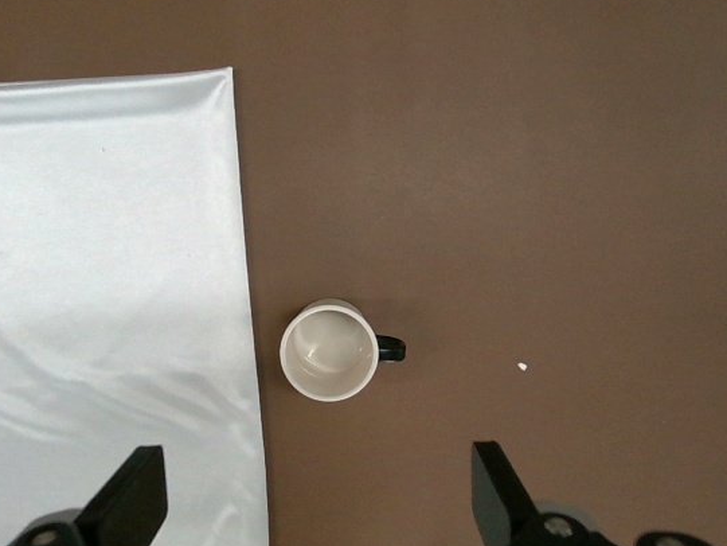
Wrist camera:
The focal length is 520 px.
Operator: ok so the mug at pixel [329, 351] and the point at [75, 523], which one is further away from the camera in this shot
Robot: mug at pixel [329, 351]
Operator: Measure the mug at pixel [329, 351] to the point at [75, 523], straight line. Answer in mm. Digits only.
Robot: 479
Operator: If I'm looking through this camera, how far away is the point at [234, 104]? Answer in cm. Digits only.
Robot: 56.9
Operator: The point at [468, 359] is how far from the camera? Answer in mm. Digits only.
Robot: 600
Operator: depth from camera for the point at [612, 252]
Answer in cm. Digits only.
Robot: 59.7
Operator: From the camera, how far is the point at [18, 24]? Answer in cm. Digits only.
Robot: 55.4
